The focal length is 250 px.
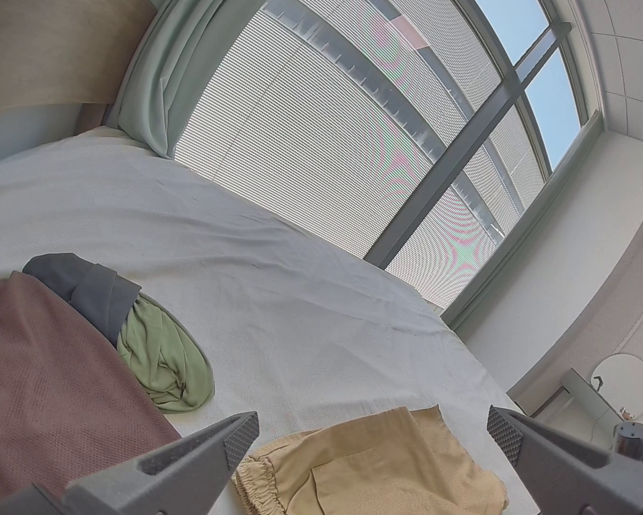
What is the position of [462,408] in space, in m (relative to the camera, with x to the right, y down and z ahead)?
(0.385, 0.419, 0.531)

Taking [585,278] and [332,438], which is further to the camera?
[585,278]

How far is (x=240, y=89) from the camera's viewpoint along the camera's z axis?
3.120 ft

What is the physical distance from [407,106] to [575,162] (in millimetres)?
1840

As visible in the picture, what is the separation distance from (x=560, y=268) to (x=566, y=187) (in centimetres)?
81.5

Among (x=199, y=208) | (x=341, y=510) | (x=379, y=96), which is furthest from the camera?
(x=379, y=96)

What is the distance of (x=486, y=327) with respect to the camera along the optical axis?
1.77m

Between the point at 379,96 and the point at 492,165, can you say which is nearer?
the point at 379,96

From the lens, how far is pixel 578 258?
1.33 metres

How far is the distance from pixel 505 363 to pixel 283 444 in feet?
7.02

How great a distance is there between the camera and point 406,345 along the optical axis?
722 millimetres

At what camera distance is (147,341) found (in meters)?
0.24

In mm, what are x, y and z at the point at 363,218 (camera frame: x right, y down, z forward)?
(253, -245, 1524)

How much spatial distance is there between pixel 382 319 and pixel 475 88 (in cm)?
161.6

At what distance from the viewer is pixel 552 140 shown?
1541mm

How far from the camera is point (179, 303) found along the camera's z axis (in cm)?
35.9

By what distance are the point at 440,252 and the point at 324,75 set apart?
1400 millimetres

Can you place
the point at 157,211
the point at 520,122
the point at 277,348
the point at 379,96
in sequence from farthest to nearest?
the point at 520,122, the point at 379,96, the point at 157,211, the point at 277,348

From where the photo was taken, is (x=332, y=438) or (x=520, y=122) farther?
(x=520, y=122)

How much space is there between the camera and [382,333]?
2.287ft

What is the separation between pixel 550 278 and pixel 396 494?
2.17 metres

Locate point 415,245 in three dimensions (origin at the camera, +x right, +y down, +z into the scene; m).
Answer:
(0.652, -0.092, 1.640)

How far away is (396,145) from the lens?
1339 millimetres
